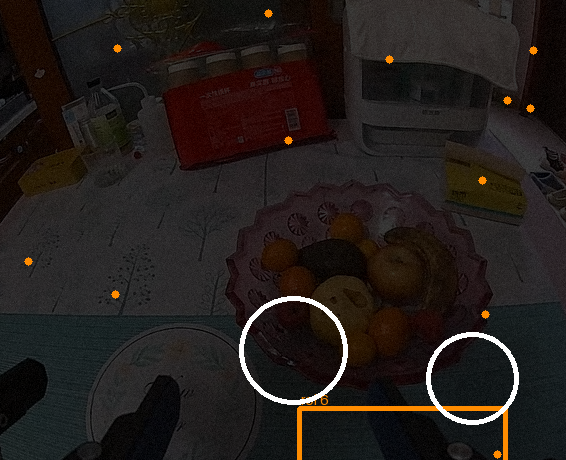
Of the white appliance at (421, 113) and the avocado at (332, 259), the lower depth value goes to the avocado.
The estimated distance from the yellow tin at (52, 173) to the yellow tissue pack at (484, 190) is 33.4 inches.
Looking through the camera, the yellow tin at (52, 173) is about 26.5 inches away.
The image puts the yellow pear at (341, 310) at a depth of 12.2 inches.
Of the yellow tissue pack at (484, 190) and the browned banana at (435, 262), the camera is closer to the browned banana.
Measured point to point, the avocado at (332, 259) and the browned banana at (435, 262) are 4.4 inches apart.
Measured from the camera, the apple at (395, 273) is 13.7 inches away.
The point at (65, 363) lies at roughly 14.2 inches from the camera.
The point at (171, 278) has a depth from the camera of 17.6 inches.
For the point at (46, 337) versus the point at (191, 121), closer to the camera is the point at (46, 337).
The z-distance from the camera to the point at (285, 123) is 24.6 inches.
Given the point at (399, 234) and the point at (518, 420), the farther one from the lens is the point at (399, 234).
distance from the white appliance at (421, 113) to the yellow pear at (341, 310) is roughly 15.5 inches
